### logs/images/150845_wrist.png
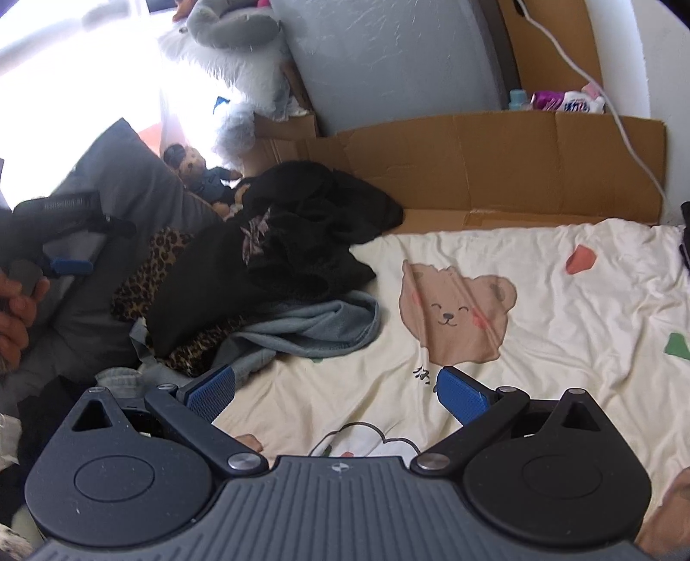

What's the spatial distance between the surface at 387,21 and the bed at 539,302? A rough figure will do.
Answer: Approximately 60 centimetres
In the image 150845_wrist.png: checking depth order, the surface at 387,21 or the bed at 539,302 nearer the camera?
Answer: The bed at 539,302
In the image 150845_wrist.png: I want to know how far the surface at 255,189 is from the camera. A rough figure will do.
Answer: Approximately 75 centimetres
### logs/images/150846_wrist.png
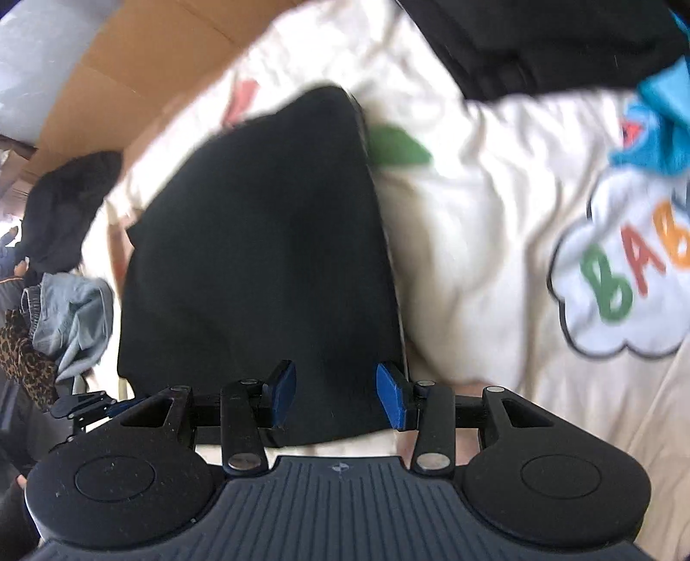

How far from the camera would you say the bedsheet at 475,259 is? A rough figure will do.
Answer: Approximately 18 centimetres
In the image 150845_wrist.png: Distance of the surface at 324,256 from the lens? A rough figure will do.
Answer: Approximately 52 centimetres
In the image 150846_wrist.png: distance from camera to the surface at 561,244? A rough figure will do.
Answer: Approximately 16 centimetres
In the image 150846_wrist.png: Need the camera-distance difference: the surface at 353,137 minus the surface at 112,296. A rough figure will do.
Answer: Approximately -20 centimetres
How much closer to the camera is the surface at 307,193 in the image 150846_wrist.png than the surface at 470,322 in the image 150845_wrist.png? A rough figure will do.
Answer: 20 centimetres
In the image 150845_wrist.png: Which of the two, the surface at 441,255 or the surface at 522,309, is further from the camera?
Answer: The surface at 441,255
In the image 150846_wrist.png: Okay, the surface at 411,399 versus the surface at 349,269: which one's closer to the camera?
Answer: The surface at 411,399
